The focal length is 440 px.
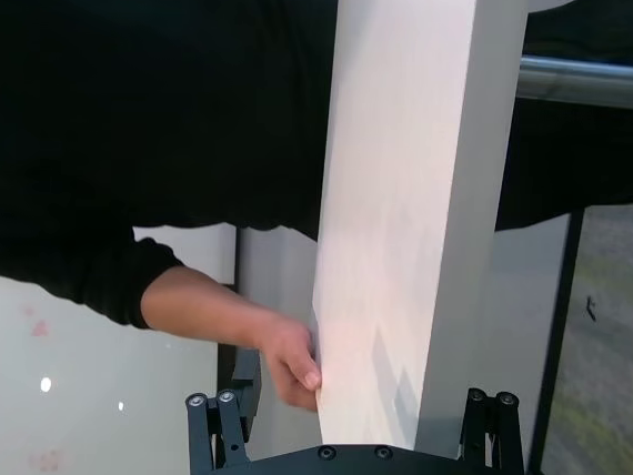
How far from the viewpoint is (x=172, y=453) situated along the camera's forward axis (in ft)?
4.434

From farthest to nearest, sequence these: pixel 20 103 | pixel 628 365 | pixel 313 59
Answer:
pixel 628 365
pixel 313 59
pixel 20 103

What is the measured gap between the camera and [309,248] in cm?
126.6

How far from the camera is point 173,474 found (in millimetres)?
1363

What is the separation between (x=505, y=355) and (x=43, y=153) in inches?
55.43

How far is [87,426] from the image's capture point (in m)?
1.316

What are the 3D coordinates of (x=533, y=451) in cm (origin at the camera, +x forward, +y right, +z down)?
(146.9, 75.4, 74.2)

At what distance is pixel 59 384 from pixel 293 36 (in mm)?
1264

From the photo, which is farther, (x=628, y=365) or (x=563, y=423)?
(x=563, y=423)

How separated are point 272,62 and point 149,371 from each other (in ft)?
3.592

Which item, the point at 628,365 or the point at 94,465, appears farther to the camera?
the point at 94,465

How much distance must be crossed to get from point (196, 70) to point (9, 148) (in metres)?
0.216

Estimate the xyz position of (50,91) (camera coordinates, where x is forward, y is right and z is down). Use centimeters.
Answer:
(45.5, -27.6, -15.1)

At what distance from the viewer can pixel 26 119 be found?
18.12 inches

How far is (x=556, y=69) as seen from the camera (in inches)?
11.94

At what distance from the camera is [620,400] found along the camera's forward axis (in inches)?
43.92

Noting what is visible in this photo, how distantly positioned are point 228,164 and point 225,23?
158 mm

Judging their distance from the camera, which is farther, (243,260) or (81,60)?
(243,260)

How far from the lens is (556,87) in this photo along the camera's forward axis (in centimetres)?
30.7

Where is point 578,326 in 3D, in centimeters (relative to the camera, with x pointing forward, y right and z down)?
(130.6, 79.9, 27.3)

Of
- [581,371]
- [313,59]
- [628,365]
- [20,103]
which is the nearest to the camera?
[20,103]

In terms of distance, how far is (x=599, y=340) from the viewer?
3.979ft

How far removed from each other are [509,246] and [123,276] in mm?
1177
